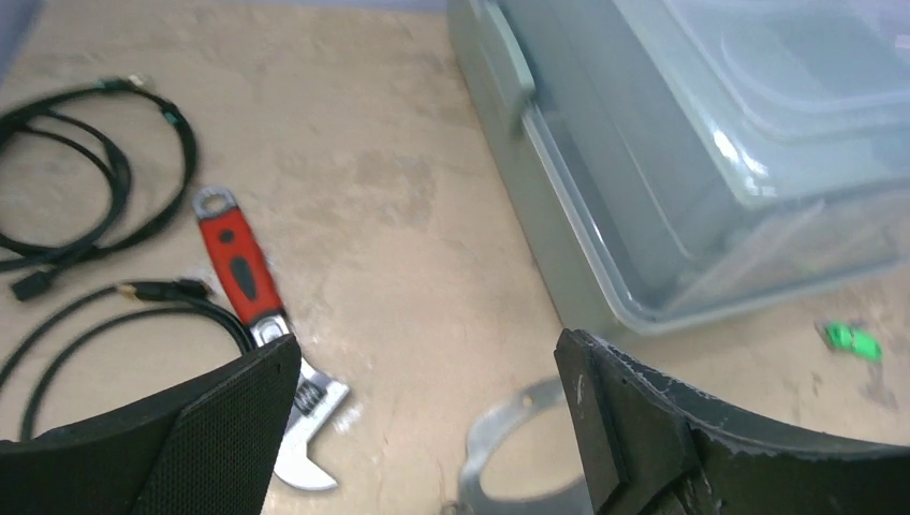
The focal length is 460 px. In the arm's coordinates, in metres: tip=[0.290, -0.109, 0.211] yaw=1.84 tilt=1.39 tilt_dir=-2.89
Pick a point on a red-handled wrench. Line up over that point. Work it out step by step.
Red-handled wrench: at (235, 252)
Where the gripper would land: (418, 444)
Offset right in the picture ≈ -0.147 m
Offset up in the picture ≈ 0.132 m
Picture right, in the arm's axes = (cos(yaw), sin(yaw)) = (cos(1.84), sin(1.84)) = (-0.266, 0.964)
Picture up, in the arm's axes = (-sin(yaw), cos(yaw)) = (-0.964, -0.266)
Move = offset right · picture right + offset up · picture up = -0.147 · (-0.266, 0.964) + 0.132 · (-0.964, -0.266) = (-0.088, -0.177) m
New position = tip + move = (0.290, -0.109) + (-0.088, -0.177) = (0.202, -0.286) m
Length of the move = √((-0.088)² + (-0.177)²) = 0.198 m
Lined up already (within 0.02 m)? 0.198 ≥ 0.02, so no
